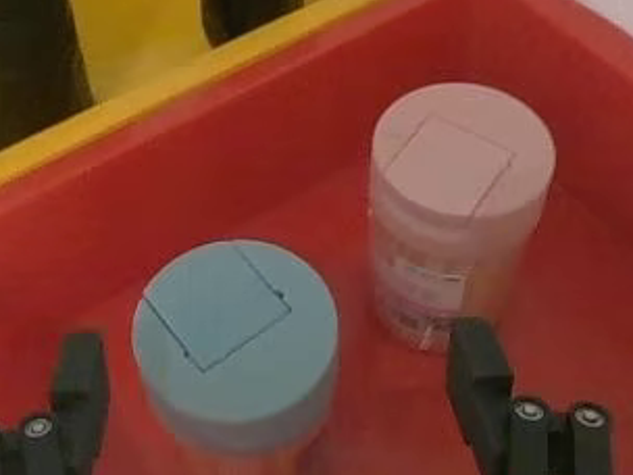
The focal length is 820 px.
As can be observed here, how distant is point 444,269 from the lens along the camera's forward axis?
238 mm

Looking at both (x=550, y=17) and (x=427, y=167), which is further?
(x=550, y=17)

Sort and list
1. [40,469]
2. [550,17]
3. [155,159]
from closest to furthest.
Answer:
[40,469]
[155,159]
[550,17]

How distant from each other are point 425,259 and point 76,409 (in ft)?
0.38

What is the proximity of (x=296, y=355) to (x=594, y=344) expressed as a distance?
132mm

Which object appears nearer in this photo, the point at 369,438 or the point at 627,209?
the point at 369,438

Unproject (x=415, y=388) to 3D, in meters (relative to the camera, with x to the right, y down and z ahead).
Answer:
(0.031, 0.049, 0.275)

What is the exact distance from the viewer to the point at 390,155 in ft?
0.75

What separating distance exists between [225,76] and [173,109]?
2.2 centimetres

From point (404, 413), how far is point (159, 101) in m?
0.13

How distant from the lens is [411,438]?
0.873 feet

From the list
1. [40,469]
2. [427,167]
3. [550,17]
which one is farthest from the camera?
[550,17]

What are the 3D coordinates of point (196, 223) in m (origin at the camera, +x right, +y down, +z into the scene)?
(-0.043, -0.005, 0.293)

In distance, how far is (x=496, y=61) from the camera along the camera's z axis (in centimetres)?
31.0

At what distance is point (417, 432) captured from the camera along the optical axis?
0.27 metres

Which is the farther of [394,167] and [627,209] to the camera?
[627,209]

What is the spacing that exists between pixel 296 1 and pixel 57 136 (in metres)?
0.14

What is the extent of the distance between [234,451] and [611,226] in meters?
0.18

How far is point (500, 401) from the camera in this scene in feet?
0.53

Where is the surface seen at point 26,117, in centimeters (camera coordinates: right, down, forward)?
(-11.1, -4.5, 30.1)

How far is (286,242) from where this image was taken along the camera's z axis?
0.31 m

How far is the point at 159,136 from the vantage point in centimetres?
25.2

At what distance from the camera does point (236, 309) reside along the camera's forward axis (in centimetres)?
20.0
